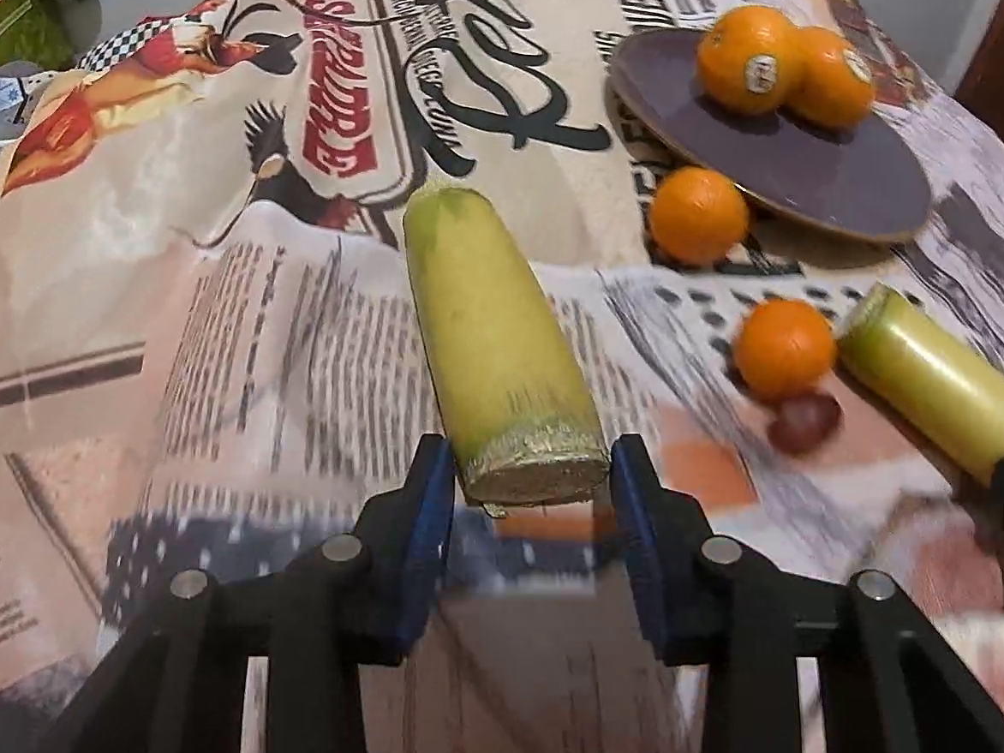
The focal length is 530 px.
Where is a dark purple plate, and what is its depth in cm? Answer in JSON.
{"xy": [855, 182], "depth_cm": 24.0}
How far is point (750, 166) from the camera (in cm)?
22.8
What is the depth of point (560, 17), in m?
0.325
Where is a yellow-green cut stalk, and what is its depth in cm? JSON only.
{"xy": [516, 407], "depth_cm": 11.3}
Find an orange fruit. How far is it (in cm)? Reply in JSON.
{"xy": [697, 213], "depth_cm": 17.7}
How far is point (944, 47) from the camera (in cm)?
146.1
